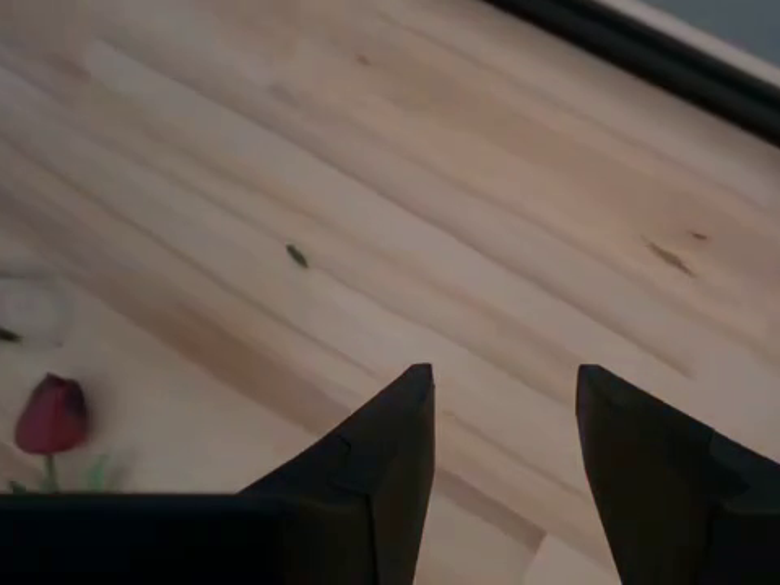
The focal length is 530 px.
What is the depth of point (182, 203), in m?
0.32
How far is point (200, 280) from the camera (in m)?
0.32
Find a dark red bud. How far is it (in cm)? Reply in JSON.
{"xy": [47, 413], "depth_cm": 29.1}
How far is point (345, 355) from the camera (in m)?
0.31
